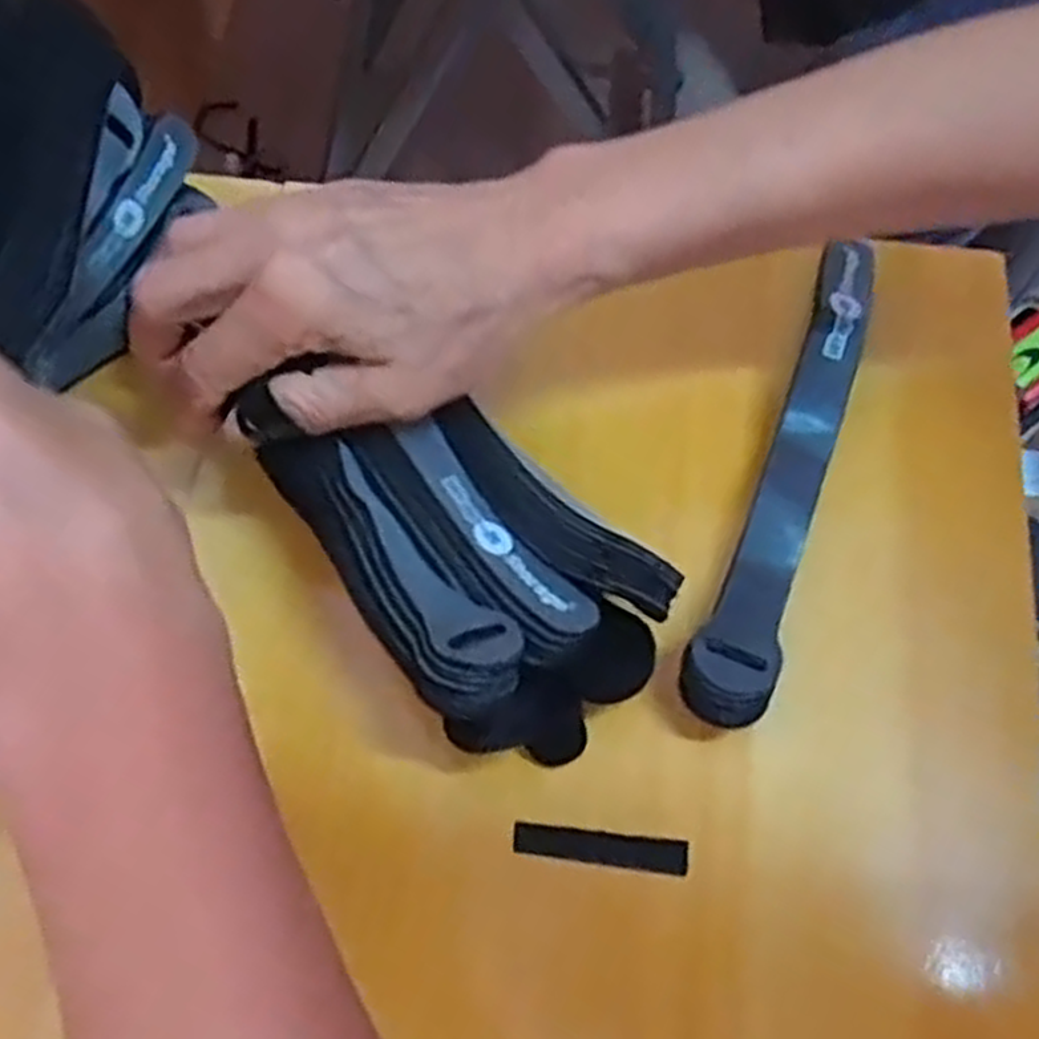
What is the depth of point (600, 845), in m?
0.31
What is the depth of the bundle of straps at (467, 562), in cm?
31.1
